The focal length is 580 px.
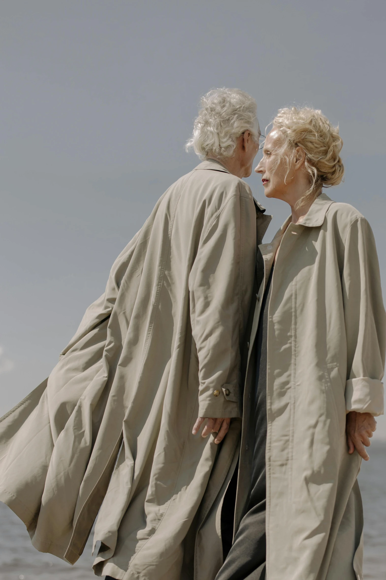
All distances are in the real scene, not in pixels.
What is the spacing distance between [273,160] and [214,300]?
78cm

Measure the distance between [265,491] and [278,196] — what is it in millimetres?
1351

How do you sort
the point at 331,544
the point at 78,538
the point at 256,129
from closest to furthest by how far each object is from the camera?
the point at 331,544, the point at 78,538, the point at 256,129

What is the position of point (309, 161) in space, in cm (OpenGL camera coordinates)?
(55, 60, -275)

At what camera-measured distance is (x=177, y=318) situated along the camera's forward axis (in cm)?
271

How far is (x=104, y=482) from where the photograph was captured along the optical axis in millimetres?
2598

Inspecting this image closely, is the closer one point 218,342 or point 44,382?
point 218,342

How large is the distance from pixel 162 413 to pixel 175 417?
57 mm

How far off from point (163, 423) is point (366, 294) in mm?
998

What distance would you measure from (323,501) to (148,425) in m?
0.85

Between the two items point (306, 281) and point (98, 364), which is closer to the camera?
point (306, 281)

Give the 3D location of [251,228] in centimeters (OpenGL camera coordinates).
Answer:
(27, 28, -271)

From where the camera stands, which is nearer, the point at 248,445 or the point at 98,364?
the point at 248,445

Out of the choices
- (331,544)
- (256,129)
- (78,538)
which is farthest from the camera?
(256,129)

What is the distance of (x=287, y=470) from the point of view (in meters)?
2.19

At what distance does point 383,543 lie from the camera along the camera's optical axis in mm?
10555

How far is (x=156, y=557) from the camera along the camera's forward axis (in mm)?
2283

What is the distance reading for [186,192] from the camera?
294 centimetres

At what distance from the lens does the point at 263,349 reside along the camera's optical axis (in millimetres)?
2424

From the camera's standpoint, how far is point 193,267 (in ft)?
8.63

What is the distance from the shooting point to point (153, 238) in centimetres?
298

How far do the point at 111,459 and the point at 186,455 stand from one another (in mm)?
357

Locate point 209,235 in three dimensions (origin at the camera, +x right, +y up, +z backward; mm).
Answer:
(73, 248, -2670)
